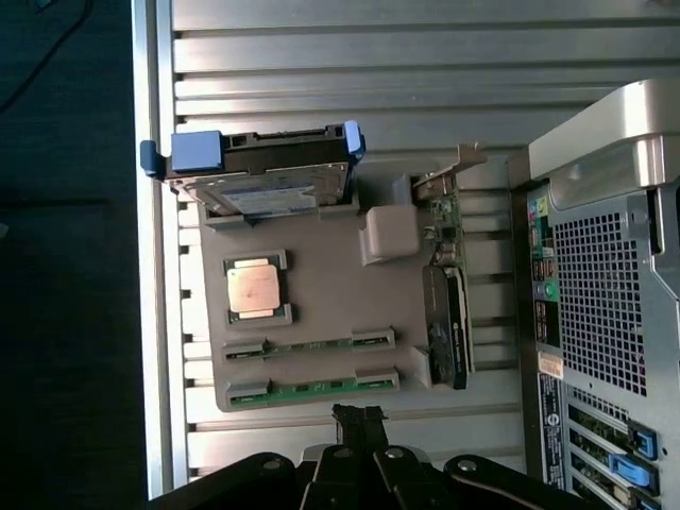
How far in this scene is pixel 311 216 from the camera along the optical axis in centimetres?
37.5

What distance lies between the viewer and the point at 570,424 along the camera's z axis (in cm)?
35.2

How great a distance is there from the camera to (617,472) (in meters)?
0.26

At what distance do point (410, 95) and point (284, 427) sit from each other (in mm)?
326

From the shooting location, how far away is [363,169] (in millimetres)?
379

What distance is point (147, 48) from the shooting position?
383mm

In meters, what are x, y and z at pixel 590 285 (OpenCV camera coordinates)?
(0.175, 0.018, 0.289)

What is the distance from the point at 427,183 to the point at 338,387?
18.4cm

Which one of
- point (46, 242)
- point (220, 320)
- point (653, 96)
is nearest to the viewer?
point (653, 96)

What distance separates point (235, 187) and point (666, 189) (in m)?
0.25

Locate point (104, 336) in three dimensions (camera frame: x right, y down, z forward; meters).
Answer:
(-0.673, 0.219, 1.192)

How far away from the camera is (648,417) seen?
0.24 meters

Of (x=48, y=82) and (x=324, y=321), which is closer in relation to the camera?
(x=324, y=321)

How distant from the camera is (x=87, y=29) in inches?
49.01

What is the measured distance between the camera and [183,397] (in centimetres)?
37.3

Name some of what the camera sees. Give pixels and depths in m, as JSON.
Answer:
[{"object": "hard drive", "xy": [260, 175], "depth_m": 0.230}, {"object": "square silver processor", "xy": [256, 288], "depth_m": 0.356}, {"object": "inner ram stick", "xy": [309, 346], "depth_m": 0.363}, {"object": "outer ram stick", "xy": [310, 388], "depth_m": 0.356}, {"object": "graphics-type expansion card", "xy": [446, 320], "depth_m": 0.305}, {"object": "grey fixture tray", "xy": [330, 288], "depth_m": 0.372}]

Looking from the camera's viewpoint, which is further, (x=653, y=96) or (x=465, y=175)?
(x=465, y=175)

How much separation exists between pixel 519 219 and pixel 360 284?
5.96 inches
